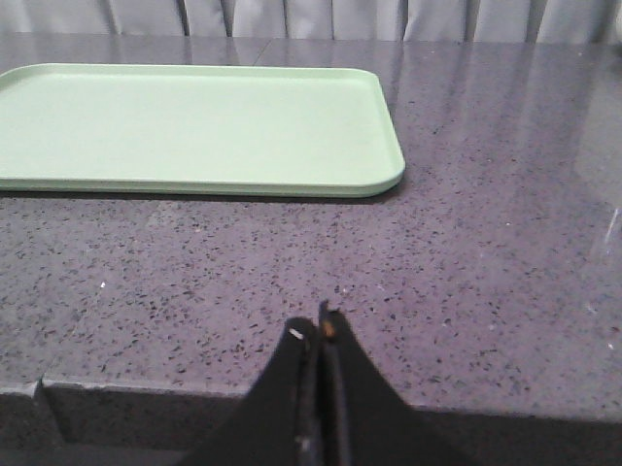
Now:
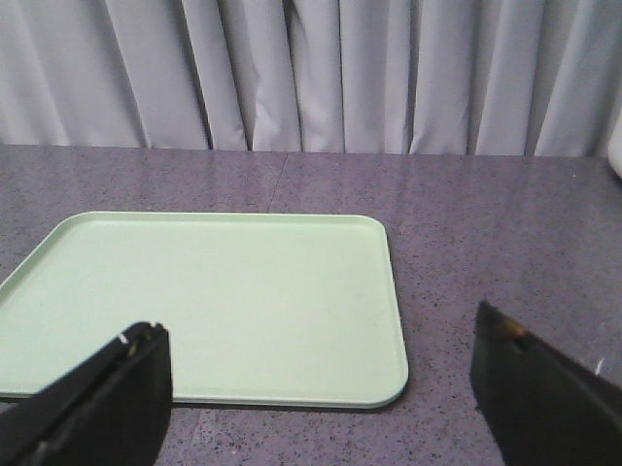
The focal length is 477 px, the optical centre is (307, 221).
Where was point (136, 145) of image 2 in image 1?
[105, 32]
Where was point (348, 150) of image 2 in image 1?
[337, 38]
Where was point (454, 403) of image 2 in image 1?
[457, 197]
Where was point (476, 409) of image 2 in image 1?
[484, 200]
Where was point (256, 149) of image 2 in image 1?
[236, 35]
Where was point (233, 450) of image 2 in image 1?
[197, 229]
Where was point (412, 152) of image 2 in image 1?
[406, 39]
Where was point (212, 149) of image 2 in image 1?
[188, 35]
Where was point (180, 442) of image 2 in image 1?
[133, 223]
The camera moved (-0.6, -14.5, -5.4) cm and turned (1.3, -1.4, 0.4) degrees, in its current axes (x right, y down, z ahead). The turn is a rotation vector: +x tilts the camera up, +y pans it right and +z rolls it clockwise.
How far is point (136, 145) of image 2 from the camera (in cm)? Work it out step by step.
In image 1: (105, 32)
Lens distortion: small
Without the rotation = (105, 32) rotated by (-1.3, 1.4, -0.4) degrees = (119, 48)
Parallax in y = 48 - 145 = -97 px
Pixels from centre = 48 - 221 = -173 px
Depth = (focal length × move down - pixels from centre × move ahead) / parallax = (477 × (-14.5) - (-173) × (-5.4)) / (-97) = (-6916.5 - 934.2) / (-97) = -7850.7 / (-97) = 80.9 cm
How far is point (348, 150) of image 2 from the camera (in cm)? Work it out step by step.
In image 1: (337, 38)
Lens distortion: small
Without the rotation = (337, 38) rotated by (-1.3, 1.4, -0.4) degrees = (347, 50)
Parallax in y = 50 - 150 = -100 px
Pixels from centre = 50 - 221 = -171 px
Depth = (focal length × move down - pixels from centre × move ahead) / parallax = (477 × (-14.5) - (-171) × (-5.4)) / (-100) = (-6916.5 - 923.4) / (-100) = -7839.9 / (-100) = 78.4 cm
